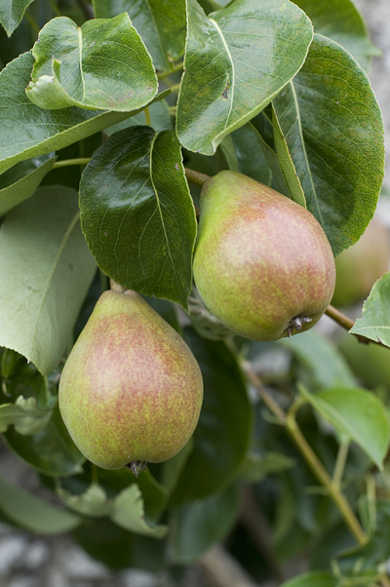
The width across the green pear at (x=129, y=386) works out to 0.063 m.
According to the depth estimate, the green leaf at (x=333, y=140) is 0.440 m from the camera.
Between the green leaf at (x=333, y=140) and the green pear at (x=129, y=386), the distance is 0.160 m.
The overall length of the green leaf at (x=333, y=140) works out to 0.104 m.
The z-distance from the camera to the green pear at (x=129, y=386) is 0.387 m.
